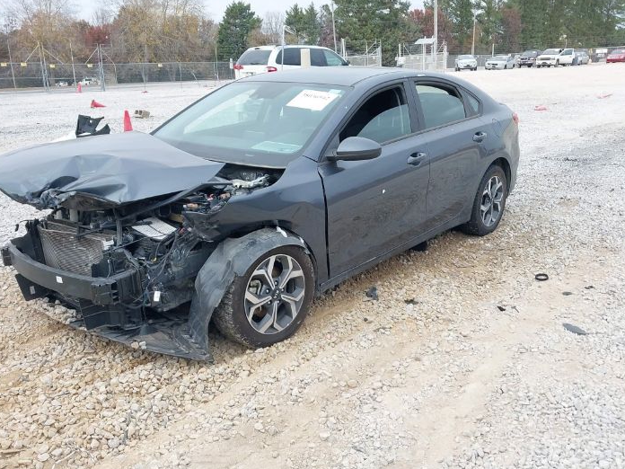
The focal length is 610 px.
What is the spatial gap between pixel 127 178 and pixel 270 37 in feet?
245

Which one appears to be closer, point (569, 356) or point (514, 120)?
point (569, 356)

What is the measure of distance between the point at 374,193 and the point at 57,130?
11634mm

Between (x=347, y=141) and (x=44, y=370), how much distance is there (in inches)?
96.0

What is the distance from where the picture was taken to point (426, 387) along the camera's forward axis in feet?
11.7

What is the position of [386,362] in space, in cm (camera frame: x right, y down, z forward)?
(47, 81, 385)

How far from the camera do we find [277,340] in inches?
156

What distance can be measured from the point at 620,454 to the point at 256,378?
6.41 feet

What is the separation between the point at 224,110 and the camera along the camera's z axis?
511 cm

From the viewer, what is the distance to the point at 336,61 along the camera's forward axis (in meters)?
21.0

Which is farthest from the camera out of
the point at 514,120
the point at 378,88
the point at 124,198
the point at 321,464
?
the point at 514,120

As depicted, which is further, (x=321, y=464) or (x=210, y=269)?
(x=210, y=269)

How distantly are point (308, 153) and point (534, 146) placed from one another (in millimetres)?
8220

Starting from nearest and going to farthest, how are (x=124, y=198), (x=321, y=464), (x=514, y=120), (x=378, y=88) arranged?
(x=321, y=464) < (x=124, y=198) < (x=378, y=88) < (x=514, y=120)

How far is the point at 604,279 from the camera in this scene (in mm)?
5054

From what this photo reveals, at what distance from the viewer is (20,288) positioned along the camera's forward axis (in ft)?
15.0

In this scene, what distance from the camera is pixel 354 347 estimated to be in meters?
4.03

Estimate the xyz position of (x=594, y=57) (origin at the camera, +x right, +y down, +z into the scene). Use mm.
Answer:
(33323, -20930, 71780)

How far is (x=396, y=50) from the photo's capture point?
68.2 metres

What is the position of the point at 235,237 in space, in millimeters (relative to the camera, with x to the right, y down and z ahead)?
(-484, 20, 3833)

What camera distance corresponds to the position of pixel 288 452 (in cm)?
302

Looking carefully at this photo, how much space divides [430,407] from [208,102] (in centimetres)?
330

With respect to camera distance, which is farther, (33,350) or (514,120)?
(514,120)
